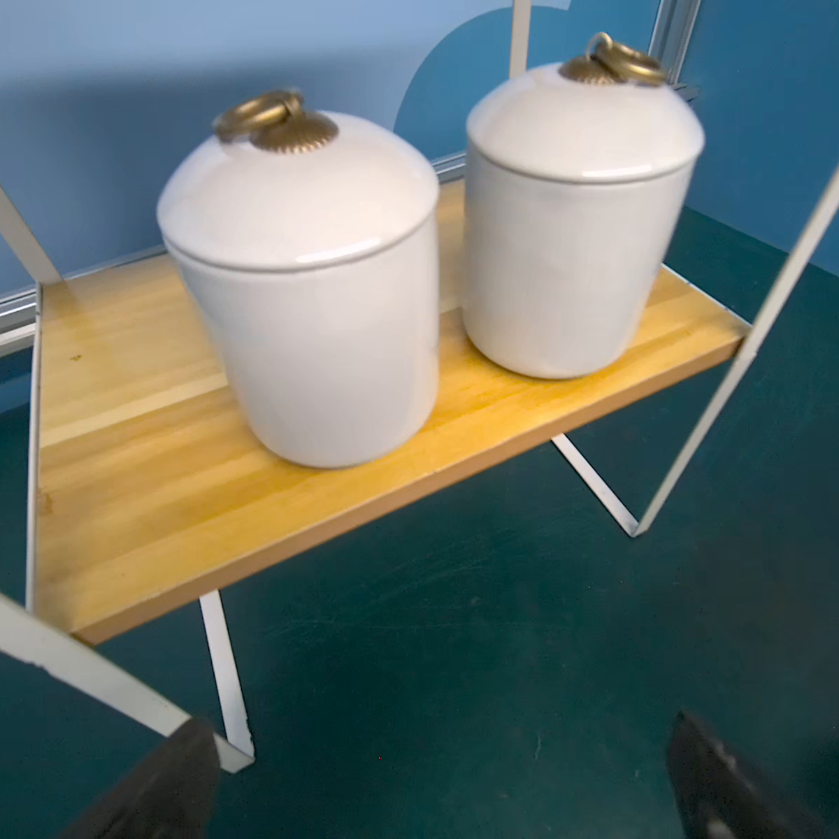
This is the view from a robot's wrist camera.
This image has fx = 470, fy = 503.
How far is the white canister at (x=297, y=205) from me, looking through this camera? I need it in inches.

4.2 inches or so.

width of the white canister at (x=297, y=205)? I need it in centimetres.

Maybe 6.5 centimetres.

